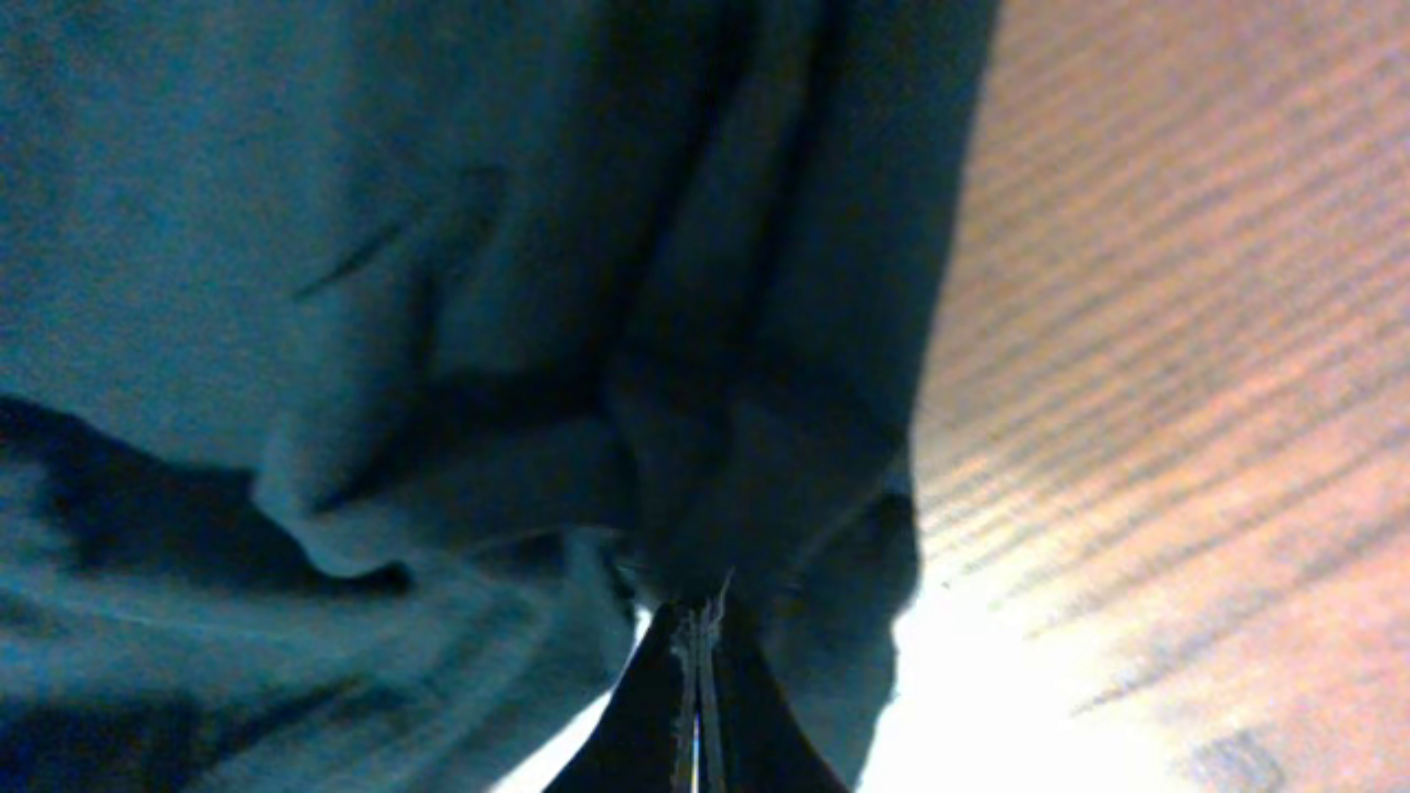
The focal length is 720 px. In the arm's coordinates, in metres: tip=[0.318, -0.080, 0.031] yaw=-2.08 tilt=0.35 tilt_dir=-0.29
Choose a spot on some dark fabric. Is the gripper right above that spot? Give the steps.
Dark fabric: at (472, 267)
Where the gripper would land: (711, 580)
Gap right in the image: about -0.044 m
Gap up in the image: about 0.054 m
Image right, in the arm's axes = (cos(yaw), sin(yaw)) = (cos(-2.08), sin(-2.08)) = (-0.487, -0.873)
Image up, in the arm's axes = (-sin(yaw), cos(yaw)) = (0.873, -0.487)
Move = gap right * image right + gap up * image up = -0.044 * (-0.487, -0.873) + 0.054 * (0.873, -0.487) = (0.069, 0.012) m
Target = tip + move = (0.318, -0.080) + (0.069, 0.012) = (0.387, -0.068) m
Length of the move = sqrt(0.069^2 + 0.012^2) = 0.070 m
Lined up (within 0.02 m)? 0.070 >= 0.02, so no
